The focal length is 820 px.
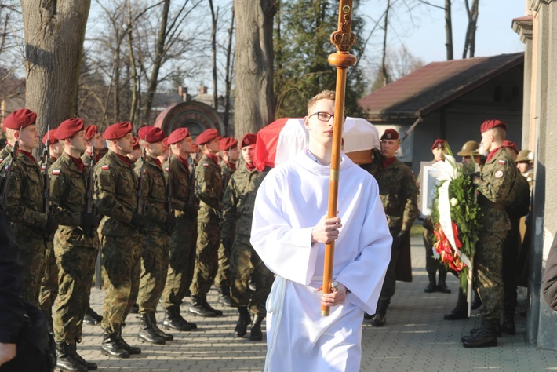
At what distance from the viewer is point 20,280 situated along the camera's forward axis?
11.0 feet

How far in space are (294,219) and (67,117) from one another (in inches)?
263

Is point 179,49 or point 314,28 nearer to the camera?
point 314,28

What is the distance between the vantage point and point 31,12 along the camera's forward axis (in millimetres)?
10320

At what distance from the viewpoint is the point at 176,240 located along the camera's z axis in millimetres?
9560

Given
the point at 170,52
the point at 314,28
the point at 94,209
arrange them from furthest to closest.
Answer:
the point at 170,52 > the point at 314,28 > the point at 94,209

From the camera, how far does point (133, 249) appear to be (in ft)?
26.1

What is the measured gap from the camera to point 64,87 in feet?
34.2

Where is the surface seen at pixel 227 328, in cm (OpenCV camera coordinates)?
(-59, 164, 950)

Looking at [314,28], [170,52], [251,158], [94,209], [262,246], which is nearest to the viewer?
[262,246]

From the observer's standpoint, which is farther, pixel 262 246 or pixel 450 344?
pixel 450 344

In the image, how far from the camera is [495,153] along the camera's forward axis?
8.47 meters

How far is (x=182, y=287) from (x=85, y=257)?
2172 millimetres

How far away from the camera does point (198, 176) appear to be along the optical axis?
10.3 metres

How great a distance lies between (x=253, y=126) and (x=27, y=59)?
4.12 m

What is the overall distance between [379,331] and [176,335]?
2.32 metres

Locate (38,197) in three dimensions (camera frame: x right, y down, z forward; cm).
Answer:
(-205, 10, 703)

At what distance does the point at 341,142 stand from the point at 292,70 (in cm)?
1909

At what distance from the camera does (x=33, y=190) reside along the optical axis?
6.97m

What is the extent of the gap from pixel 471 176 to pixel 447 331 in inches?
75.0

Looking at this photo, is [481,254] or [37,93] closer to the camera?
[481,254]

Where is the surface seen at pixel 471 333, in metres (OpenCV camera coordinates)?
(2.03, 1.56, 8.65)

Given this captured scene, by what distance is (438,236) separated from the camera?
9.12 metres
